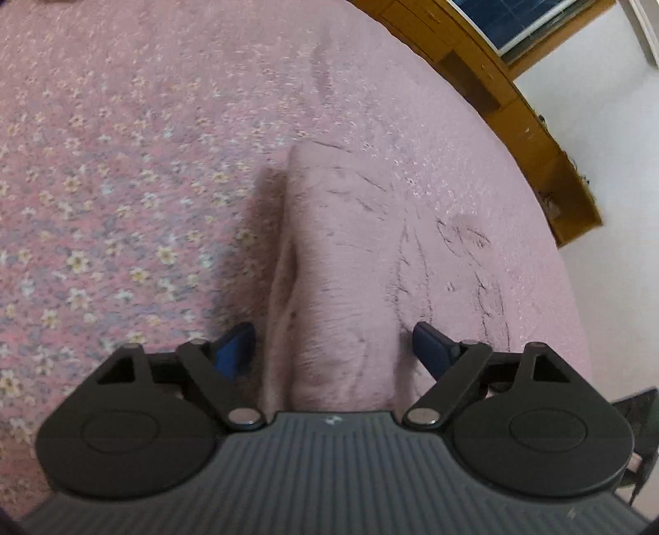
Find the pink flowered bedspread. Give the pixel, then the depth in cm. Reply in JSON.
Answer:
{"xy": [103, 214], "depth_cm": 12.1}

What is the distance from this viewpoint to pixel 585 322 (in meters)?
1.779

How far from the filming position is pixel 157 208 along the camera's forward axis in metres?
0.144

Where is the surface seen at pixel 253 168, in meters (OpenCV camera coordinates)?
(-0.057, -0.064, 0.204)

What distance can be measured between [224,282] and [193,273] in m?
0.017

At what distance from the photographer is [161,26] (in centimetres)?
21.3

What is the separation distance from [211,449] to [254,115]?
0.249m

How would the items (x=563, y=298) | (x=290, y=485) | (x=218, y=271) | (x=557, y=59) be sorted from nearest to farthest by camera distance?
1. (x=290, y=485)
2. (x=218, y=271)
3. (x=563, y=298)
4. (x=557, y=59)

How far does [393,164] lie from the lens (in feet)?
1.155

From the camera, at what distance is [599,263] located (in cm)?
182.3

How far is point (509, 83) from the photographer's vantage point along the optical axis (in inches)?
79.18

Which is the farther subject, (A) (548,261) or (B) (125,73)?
(A) (548,261)

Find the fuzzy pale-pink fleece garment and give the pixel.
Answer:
(346,288)

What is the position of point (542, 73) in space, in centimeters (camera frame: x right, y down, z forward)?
(215.0, -194.9, 221.7)

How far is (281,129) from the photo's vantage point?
248 mm

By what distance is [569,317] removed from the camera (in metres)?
0.714

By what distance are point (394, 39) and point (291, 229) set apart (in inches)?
51.62

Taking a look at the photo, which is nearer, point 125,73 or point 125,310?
point 125,310

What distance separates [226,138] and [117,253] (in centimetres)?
12.1
